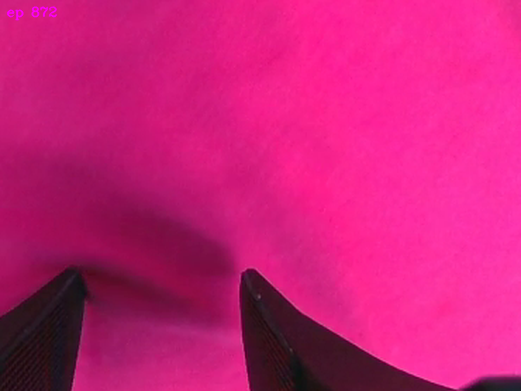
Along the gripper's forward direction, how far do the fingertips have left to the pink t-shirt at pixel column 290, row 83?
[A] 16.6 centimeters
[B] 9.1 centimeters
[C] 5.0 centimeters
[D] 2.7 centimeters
D
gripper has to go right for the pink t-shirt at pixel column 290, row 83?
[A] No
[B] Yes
B
